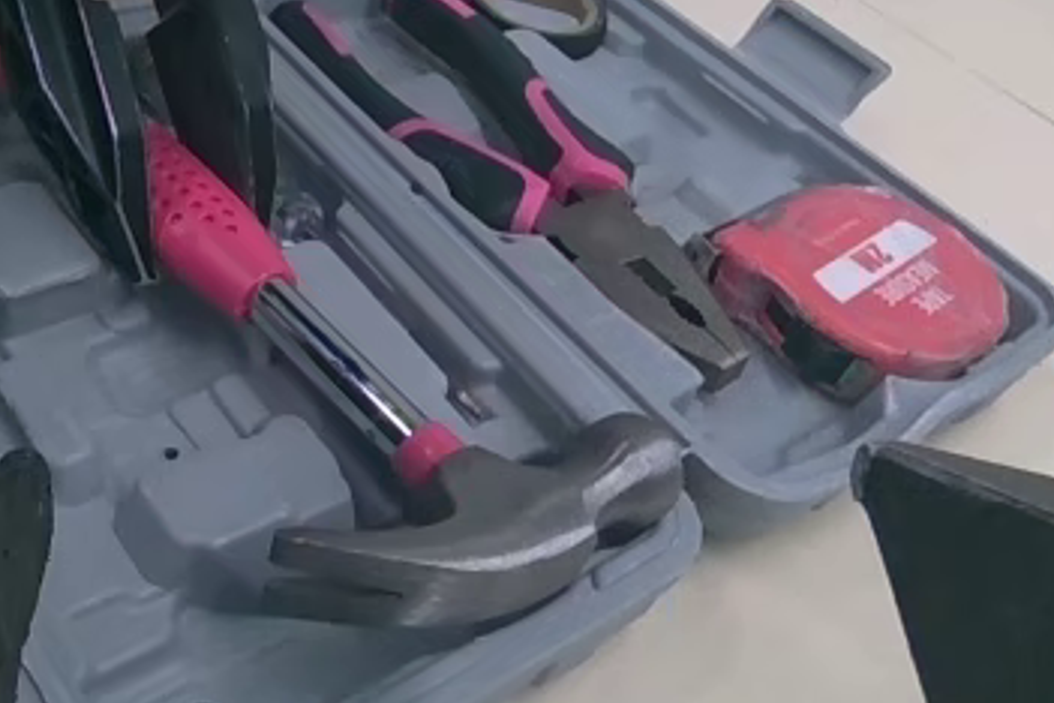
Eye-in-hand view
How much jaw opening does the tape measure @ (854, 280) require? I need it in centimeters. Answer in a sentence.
It measures about 5.8 cm.
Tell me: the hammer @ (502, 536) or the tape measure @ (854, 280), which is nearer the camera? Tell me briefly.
The hammer, it seems.
